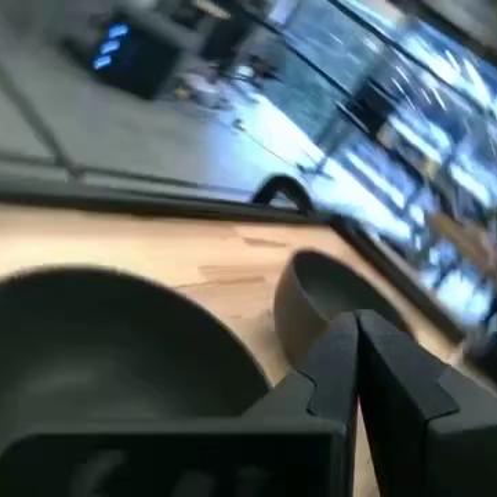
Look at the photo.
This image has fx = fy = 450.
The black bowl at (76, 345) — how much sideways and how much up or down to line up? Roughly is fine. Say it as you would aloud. left one hundred thirty-six millimetres; down seventy-two millimetres
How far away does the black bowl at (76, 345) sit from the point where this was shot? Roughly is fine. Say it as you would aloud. two hundred thirty-seven millimetres
